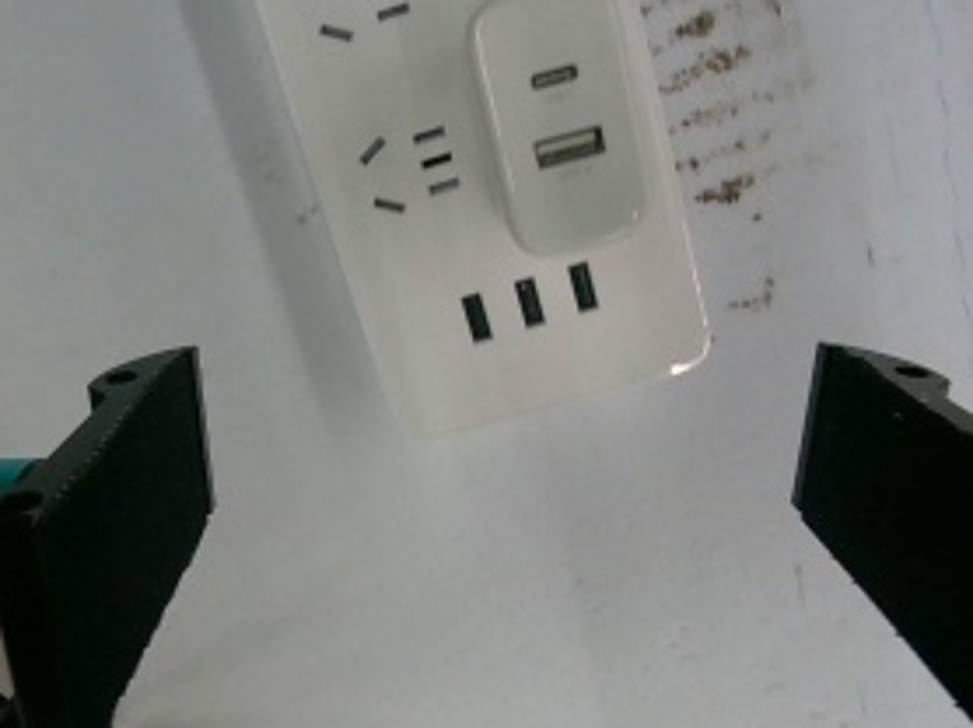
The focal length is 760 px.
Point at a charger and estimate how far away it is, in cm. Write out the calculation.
Location: (558, 110)
Endpoints: (491, 133), (635, 103)
Span in pixels = sqrt((635 - 491)**2 + (133 - 103)**2) = 147 px
Real span ~ 3.5 cm
Depth = focal length * real span / span in pixels = 760 * 3.5 / 147 = 18.1 cm
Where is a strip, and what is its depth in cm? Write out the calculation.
Location: (414, 274)
Endpoints: (314, 185), (653, 97)
Span in pixels = sqrt((653 - 314)**2 + (185 - 97)**2) = 350 px
Real span ~ 8.4 cm
Depth = focal length * real span / span in pixels = 760 * 8.4 / 350 = 18.2 cm
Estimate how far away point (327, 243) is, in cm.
21.9
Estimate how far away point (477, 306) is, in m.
0.19
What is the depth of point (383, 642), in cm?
25.2
